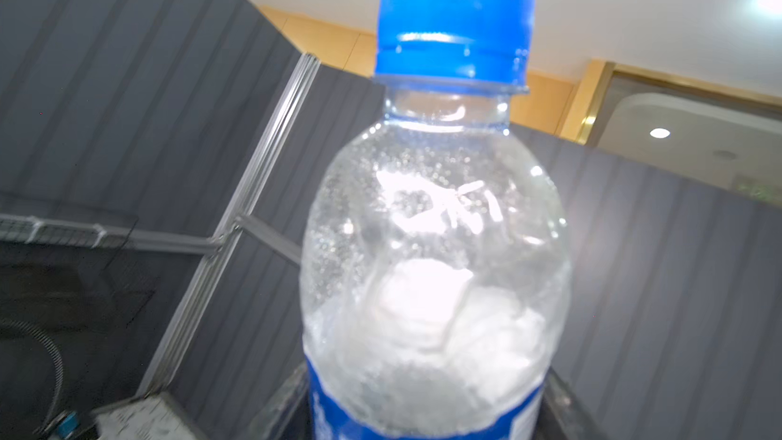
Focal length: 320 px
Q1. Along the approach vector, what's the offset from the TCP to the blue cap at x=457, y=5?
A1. 11 mm.

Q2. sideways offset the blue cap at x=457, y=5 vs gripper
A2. Right by 8 mm.

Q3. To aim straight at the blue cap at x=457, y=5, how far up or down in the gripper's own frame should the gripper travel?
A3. Up by 90 mm.

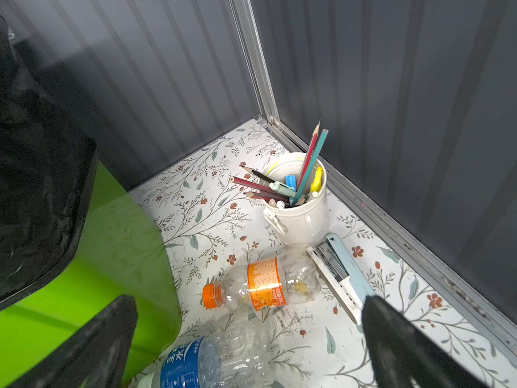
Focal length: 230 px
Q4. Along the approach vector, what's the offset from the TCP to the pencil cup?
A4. 186 mm.

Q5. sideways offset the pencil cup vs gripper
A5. Right by 69 mm.

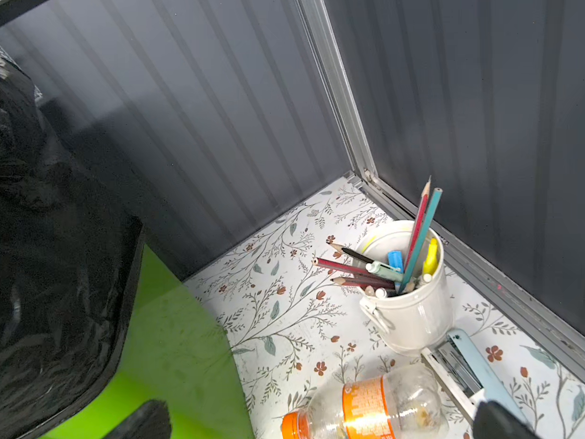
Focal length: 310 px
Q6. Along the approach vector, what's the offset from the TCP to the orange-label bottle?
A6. 120 mm.

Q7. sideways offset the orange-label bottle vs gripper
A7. Right by 43 mm.

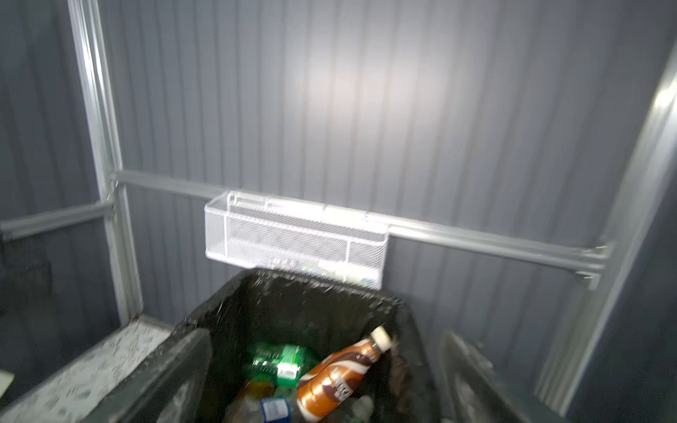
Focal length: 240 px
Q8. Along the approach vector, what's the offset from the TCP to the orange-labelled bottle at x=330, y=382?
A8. 141 mm.

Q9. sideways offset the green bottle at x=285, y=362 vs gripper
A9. Left by 67 mm.

